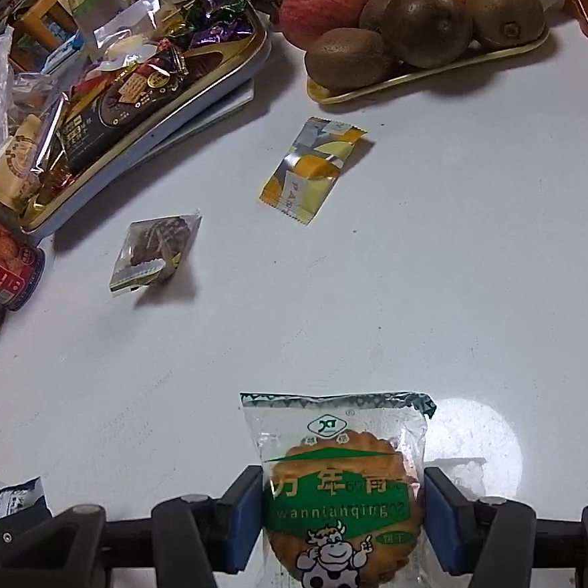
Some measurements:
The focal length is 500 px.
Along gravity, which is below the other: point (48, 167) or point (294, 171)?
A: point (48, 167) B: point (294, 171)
B

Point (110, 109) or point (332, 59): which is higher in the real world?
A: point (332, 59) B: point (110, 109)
B

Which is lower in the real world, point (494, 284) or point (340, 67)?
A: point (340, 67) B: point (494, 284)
B

